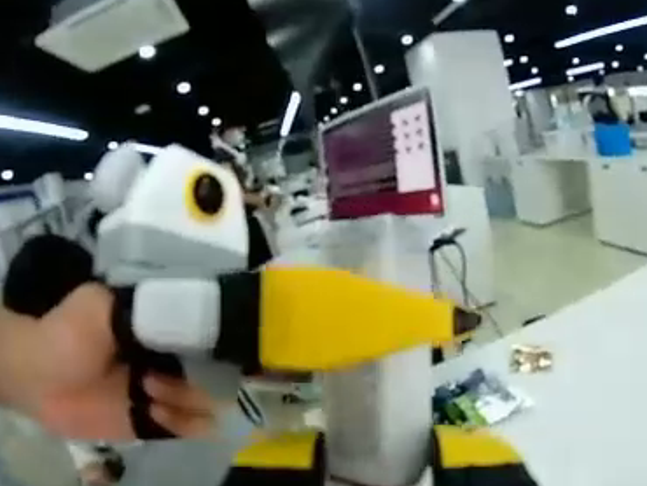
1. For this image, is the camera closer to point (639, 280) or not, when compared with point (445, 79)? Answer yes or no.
yes
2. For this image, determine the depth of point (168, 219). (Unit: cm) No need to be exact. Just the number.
16
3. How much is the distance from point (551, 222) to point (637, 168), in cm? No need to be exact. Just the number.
145
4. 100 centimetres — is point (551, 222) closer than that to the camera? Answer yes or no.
no
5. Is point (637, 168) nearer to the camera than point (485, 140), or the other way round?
point (637, 168)
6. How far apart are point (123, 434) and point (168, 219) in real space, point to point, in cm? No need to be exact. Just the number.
11
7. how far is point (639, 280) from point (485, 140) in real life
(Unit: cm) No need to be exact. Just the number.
392
